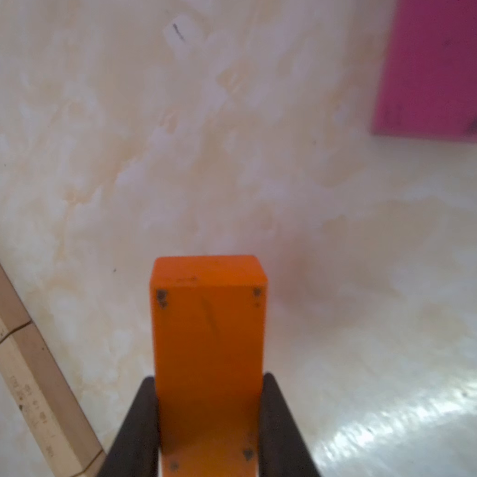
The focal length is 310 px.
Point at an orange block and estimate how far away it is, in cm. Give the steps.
Position in the image: (206, 291)
Edge pixels: (155, 374), (262, 374)
Span in pixels = 262 - 155 = 107 px
True span: about 2.6 cm
Depth = focal length * true span / span in pixels = 310 * 2.6 / 107 = 7.5 cm
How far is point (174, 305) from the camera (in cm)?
7.1
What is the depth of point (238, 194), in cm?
11.9
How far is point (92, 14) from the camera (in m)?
0.14
